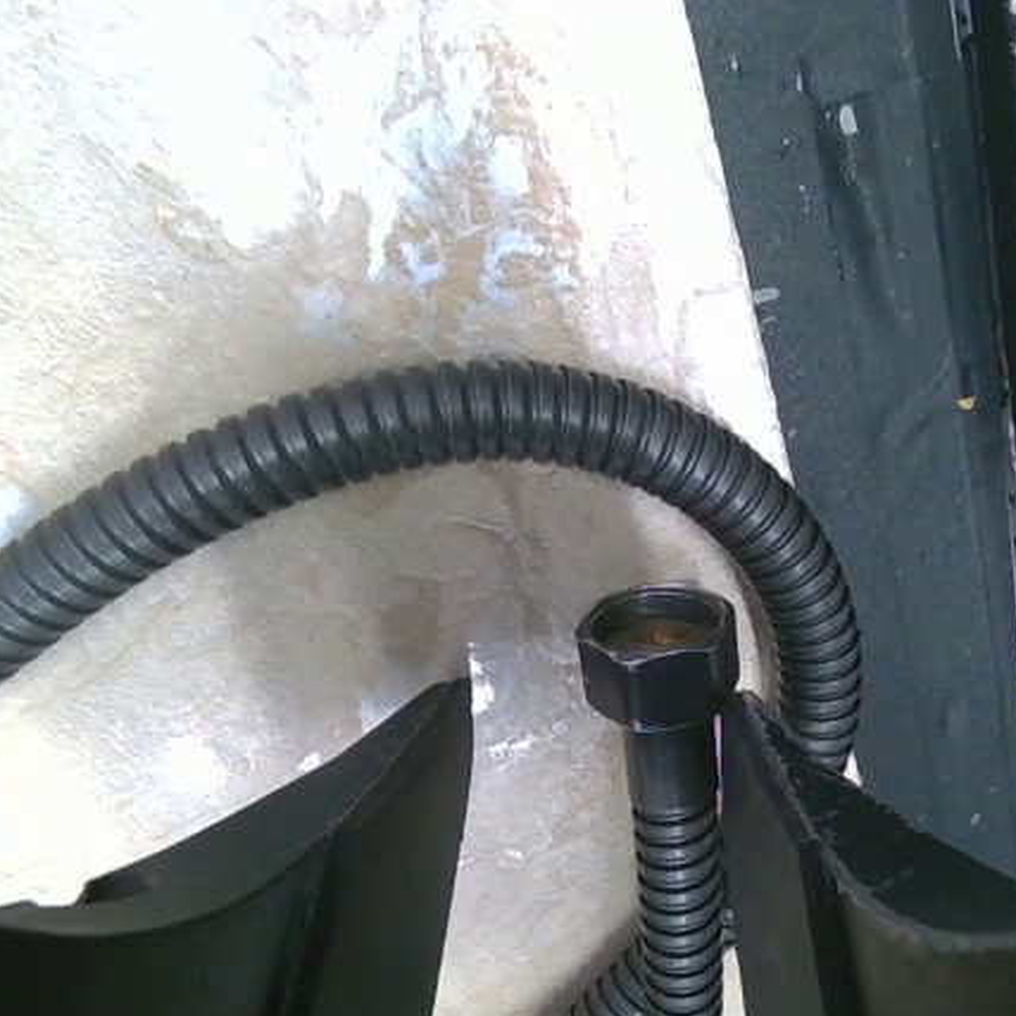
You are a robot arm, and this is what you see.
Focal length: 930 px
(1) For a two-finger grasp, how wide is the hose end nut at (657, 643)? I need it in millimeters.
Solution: 23 mm.
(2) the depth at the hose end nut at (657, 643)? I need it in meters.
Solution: 0.135 m.
